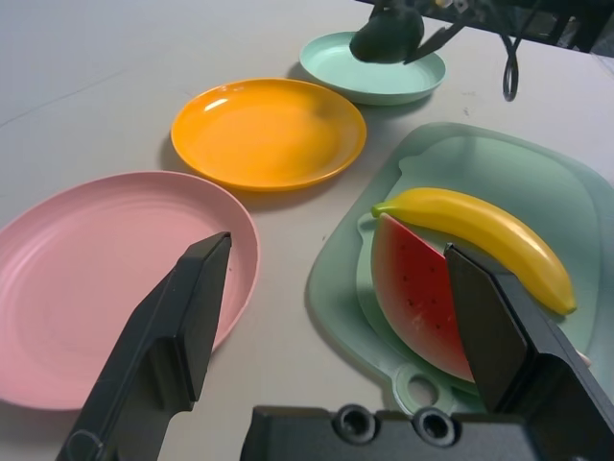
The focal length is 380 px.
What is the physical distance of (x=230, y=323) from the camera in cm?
24.9

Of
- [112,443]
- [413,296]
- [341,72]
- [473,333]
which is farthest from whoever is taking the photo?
[341,72]

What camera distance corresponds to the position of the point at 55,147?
0.40 metres

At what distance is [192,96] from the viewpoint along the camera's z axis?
0.48 meters

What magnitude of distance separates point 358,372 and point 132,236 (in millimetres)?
209

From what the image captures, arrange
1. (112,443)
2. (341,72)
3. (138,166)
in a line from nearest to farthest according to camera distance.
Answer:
(112,443)
(138,166)
(341,72)

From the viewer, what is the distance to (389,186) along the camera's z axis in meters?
0.37

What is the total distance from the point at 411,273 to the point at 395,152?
21.2 centimetres

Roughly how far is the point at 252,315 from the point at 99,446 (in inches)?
8.58

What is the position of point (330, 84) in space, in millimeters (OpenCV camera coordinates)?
(30, -182, 464)

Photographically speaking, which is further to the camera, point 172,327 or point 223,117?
point 223,117

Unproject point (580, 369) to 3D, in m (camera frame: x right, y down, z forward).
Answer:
(0.054, 0.027, 0.074)

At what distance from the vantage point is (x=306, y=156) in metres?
0.40

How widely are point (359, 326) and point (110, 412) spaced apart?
0.713ft

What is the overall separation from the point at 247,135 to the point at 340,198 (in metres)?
0.14

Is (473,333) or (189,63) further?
(189,63)

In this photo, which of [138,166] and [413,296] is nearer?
[413,296]

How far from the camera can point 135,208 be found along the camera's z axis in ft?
1.08

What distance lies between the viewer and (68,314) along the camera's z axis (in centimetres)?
26.9

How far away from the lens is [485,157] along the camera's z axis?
40.4 cm

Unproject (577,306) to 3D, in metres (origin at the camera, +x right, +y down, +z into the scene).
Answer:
(0.202, 0.055, 0.279)

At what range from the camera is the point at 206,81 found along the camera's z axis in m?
0.50

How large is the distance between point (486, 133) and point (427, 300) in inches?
11.52
